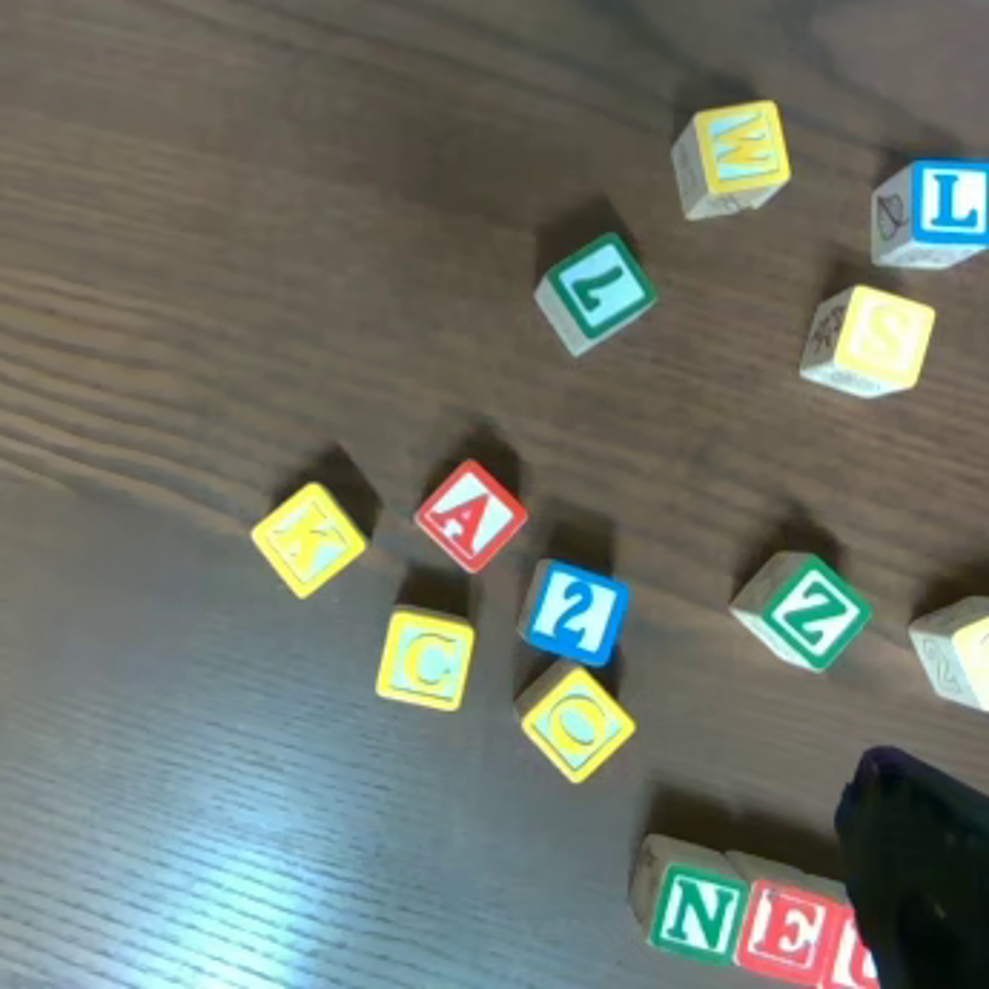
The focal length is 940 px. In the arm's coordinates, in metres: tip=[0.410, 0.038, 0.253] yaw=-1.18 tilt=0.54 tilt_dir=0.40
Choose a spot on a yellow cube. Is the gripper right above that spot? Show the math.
Yellow cube: at (308, 540)
Going straight down, the gripper lands at: (381, 622)
Offset right in the image: about -0.026 m
Offset up in the image: about 0.030 m
Image right, in the arm's axes = (cos(yaw), sin(yaw)) = (cos(-1.18), sin(-1.18)) = (0.381, -0.925)
Image up, in the arm's axes = (-sin(yaw), cos(yaw)) = (0.925, 0.381)
Move = offset right * image right + offset up * image up = -0.026 * (0.381, -0.925) + 0.030 * (0.925, 0.381) = (0.018, 0.035) m
New position = tip + move = (0.410, 0.038) + (0.018, 0.035) = (0.428, 0.073) m
Distance to move = sqrt(0.018^2 + 0.035^2) = 0.039 m
Lined up (within 0.02 m)? 0.039 >= 0.02, so no
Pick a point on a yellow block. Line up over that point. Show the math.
Yellow block: at (428, 640)
Going straight down, the gripper lands at: (381, 622)
Offset right in the image: about 0.016 m
Offset up in the image: about -0.005 m
Image right, in the arm's axes = (cos(yaw), sin(yaw)) = (cos(-1.18), sin(-1.18)) = (0.381, -0.925)
Image up, in the arm's axes = (-sin(yaw), cos(yaw)) = (0.925, 0.381)
Move = offset right * image right + offset up * image up = 0.016 * (0.381, -0.925) + (-0.005) * (0.925, 0.381) = (0.001, -0.017) m
New position = tip + move = (0.410, 0.038) + (0.001, -0.017) = (0.411, 0.021) m
Distance to move = sqrt(0.001^2 + (-0.017)^2) = 0.017 m
Lined up before moving (within 0.02 m)? 0.017 < 0.02, so yes
